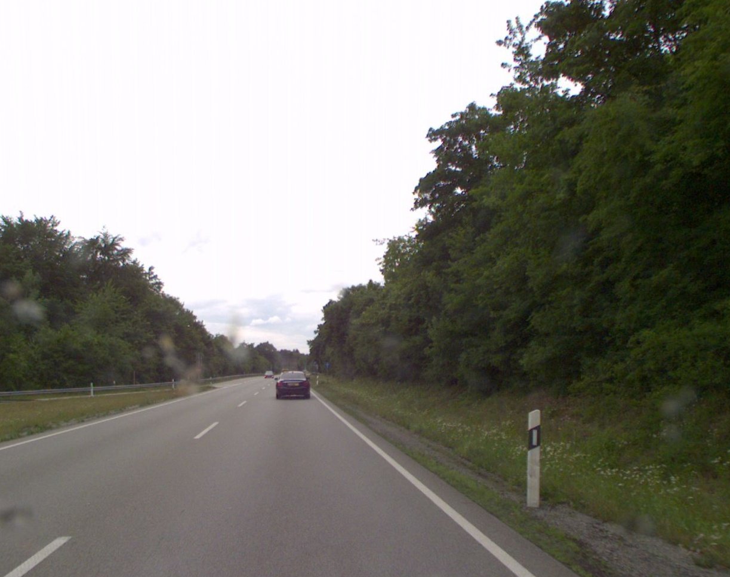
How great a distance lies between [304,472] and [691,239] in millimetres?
8696

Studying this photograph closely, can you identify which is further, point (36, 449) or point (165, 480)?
point (36, 449)

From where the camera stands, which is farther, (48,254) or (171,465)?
(48,254)

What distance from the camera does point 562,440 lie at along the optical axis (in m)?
12.6

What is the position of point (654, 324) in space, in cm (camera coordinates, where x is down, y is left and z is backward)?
(77, -549, -1228)

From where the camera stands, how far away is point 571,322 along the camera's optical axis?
1462 cm

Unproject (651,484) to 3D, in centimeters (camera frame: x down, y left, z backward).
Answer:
(266, -380, -822)

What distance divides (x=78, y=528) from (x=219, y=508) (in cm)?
154

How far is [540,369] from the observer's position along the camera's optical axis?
17.7m

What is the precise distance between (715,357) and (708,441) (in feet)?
5.52

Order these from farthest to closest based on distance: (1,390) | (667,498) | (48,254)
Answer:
1. (48,254)
2. (1,390)
3. (667,498)

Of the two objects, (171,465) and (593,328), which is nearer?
(171,465)

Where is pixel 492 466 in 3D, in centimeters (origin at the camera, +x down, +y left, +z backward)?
(270, -188, -891)

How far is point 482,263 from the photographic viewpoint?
21484mm

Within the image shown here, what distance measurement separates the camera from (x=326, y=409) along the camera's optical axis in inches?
877

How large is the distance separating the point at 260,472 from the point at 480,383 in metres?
13.6

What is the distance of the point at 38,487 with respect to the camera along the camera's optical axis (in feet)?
23.0

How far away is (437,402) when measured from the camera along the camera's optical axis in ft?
79.3

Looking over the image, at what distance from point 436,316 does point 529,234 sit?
8.51 meters

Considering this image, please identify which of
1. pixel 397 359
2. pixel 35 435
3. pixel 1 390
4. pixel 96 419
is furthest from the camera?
pixel 1 390

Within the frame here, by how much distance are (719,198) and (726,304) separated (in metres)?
4.35

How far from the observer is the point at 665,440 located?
894cm

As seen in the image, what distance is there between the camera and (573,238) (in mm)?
15312
